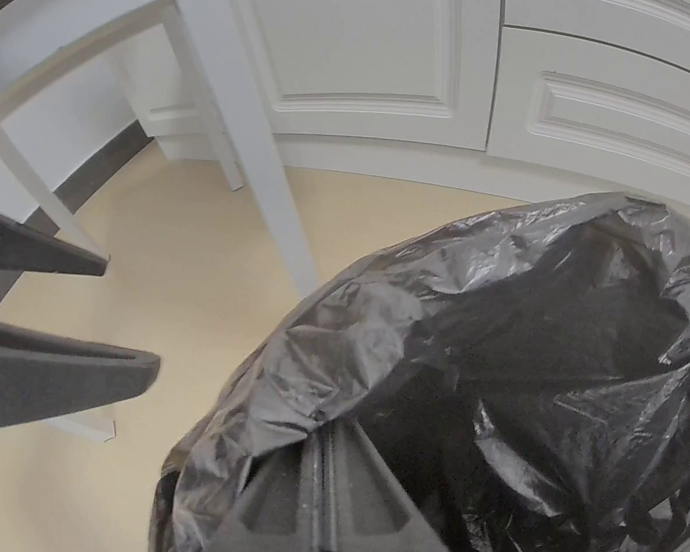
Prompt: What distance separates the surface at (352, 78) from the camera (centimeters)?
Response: Approximately 38.6 centimeters.

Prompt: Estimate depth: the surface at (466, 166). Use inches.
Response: That's 17.5 inches.

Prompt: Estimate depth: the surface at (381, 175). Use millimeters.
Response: I'd say 526 millimeters.

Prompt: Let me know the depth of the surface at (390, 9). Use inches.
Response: Depth: 11.3 inches.

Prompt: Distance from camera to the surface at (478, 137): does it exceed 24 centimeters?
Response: yes

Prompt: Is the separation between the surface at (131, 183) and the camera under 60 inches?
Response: yes

